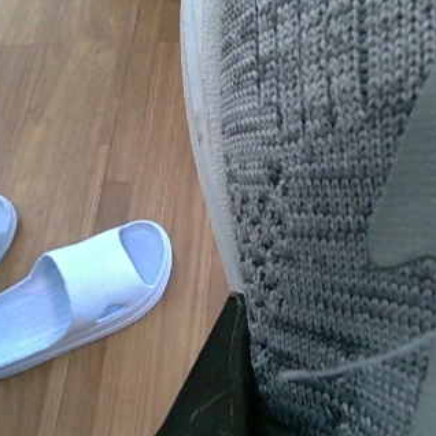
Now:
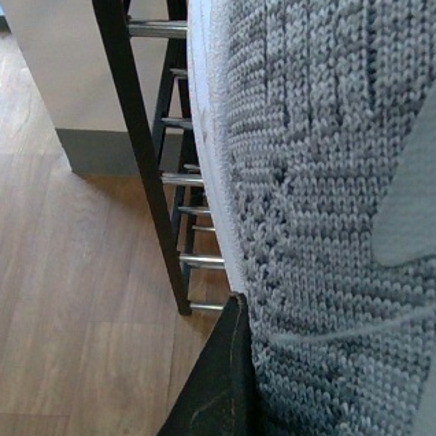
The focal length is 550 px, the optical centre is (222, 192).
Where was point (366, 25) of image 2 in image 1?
moved
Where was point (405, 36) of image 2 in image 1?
moved
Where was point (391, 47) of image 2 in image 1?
moved
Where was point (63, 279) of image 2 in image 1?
hidden
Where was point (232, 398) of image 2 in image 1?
on the gripper
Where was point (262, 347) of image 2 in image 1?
on the gripper
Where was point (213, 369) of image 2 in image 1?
on the gripper
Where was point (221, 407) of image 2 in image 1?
on the gripper
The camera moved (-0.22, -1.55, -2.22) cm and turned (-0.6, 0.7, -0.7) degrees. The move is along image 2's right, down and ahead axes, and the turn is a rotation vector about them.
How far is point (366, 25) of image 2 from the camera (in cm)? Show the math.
Match in image 1: it moved, so can't triangulate
Estimated depth: about 6.6 cm
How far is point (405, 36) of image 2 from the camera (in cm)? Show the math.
Match in image 1: it moved, so can't triangulate
Estimated depth: about 6.3 cm
